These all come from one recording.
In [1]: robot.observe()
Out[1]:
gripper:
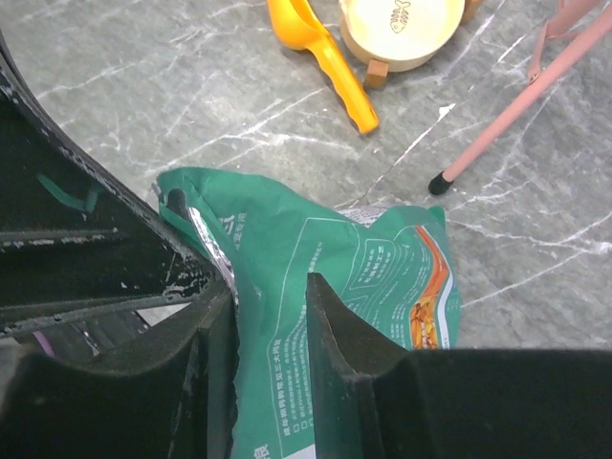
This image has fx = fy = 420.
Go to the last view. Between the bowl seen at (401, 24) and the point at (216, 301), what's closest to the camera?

the point at (216, 301)

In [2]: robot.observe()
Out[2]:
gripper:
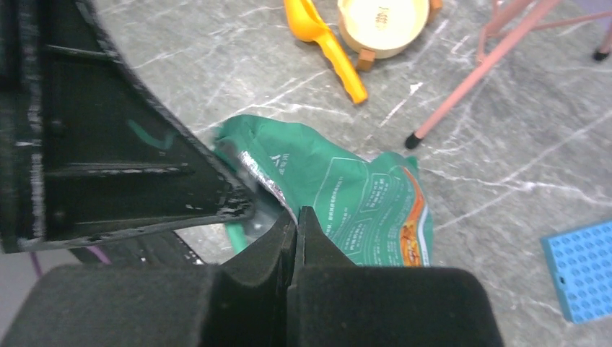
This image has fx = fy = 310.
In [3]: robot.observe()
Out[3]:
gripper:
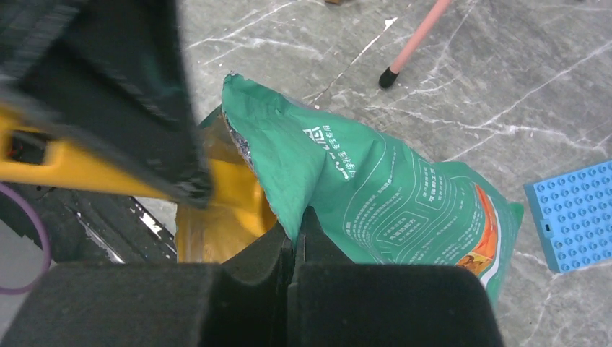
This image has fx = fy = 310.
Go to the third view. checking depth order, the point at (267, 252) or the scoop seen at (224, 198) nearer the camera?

the point at (267, 252)

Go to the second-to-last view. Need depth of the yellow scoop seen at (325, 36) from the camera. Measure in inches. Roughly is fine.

18 inches

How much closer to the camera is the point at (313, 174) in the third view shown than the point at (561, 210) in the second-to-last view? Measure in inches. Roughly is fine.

14 inches

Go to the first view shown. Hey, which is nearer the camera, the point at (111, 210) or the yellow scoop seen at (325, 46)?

the point at (111, 210)

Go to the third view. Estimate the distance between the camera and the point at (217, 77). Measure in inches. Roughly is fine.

17 inches

